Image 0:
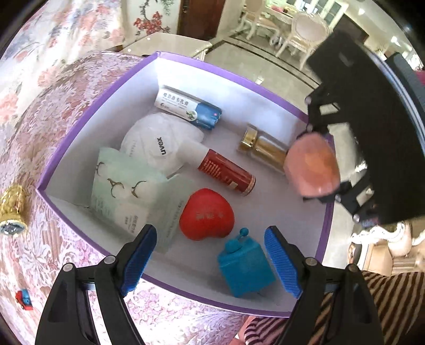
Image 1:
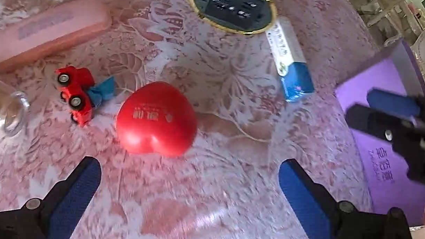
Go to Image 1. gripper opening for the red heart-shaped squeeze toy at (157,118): 2.7 in
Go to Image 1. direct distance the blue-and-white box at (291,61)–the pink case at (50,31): 10.7 in
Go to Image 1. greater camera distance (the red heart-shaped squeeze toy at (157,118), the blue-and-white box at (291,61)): the blue-and-white box
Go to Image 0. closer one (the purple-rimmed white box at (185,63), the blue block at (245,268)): the blue block
